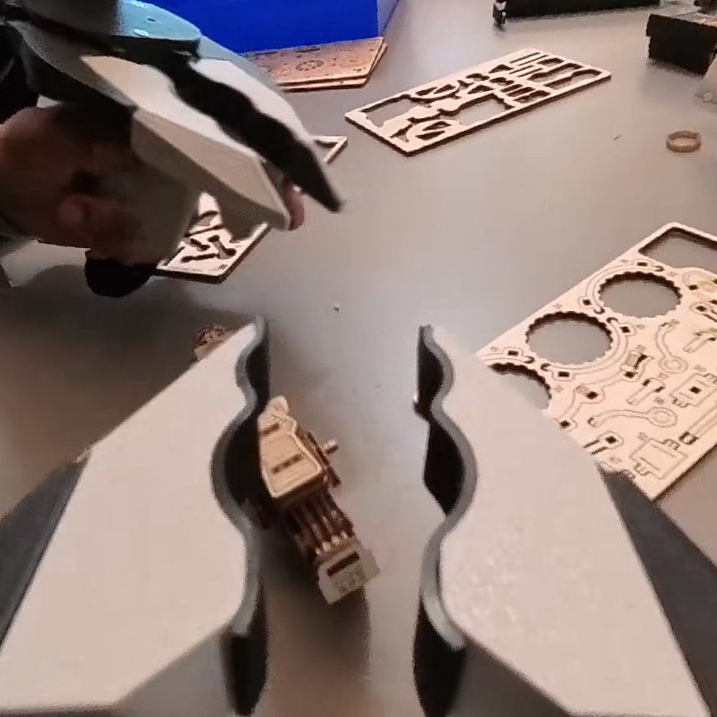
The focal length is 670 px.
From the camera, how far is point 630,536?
0.082 meters

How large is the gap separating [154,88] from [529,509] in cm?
21.8

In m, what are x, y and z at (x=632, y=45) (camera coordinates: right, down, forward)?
(0.203, -0.231, 0.512)

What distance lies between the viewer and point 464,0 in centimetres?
66.9

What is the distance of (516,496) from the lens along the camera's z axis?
0.087 meters

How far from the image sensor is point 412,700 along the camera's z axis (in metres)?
0.175

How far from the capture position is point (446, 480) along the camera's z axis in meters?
0.104

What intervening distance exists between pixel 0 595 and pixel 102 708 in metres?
0.020

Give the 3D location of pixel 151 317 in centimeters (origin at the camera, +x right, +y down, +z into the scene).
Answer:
(-10.4, -1.9, 33.3)

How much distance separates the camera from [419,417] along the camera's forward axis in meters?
0.255

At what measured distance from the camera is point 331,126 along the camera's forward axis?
0.485 metres

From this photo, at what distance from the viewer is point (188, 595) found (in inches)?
2.85

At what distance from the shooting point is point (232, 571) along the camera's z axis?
2.98 inches

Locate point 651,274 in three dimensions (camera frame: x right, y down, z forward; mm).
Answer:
(128, -35, 296)
